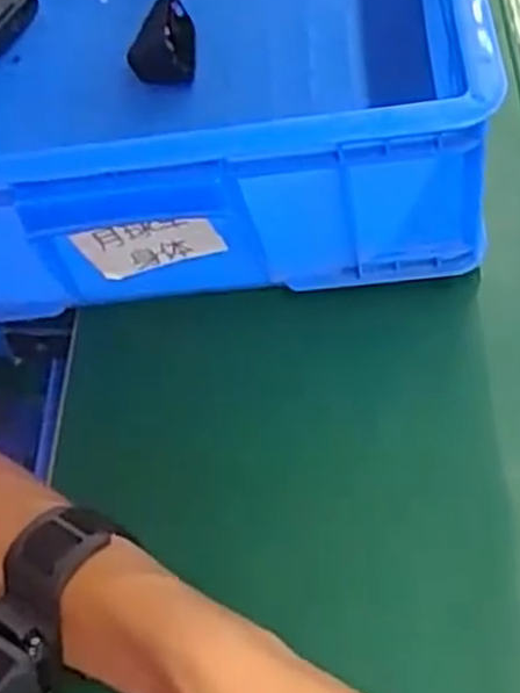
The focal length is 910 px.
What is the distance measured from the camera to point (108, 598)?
349 millimetres

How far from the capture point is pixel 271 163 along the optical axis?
17.81 inches

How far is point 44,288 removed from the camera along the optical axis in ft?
1.821

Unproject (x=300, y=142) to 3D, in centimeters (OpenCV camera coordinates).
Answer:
(2.0, -10.2, 43.9)

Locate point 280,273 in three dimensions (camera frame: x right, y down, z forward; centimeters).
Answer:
(1.3, -4.6, 54.9)

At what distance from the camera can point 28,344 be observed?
0.742 m

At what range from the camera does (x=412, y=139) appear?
434mm

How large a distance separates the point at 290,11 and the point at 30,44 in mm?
216

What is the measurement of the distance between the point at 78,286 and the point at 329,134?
7.88 inches

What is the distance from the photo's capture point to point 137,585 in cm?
34.8

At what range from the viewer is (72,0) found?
29.14 inches

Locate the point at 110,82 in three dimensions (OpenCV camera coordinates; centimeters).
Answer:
(-11.3, -20.2, 67.4)

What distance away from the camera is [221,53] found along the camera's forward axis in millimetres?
681

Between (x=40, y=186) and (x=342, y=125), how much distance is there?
0.157 metres

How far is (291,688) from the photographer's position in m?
0.309
